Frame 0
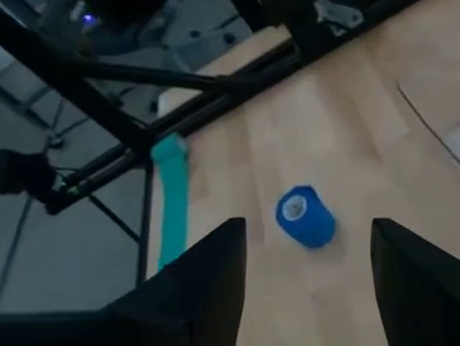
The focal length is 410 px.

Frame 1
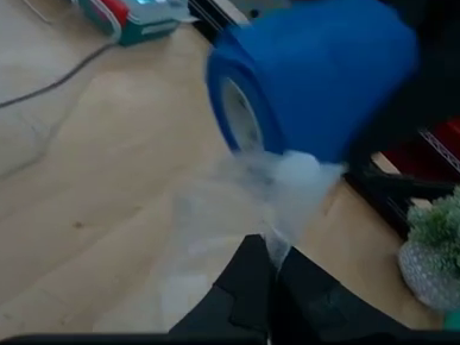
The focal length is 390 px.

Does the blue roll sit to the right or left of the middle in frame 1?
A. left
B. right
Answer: B. right
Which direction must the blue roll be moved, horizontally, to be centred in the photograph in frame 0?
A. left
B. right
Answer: A. left
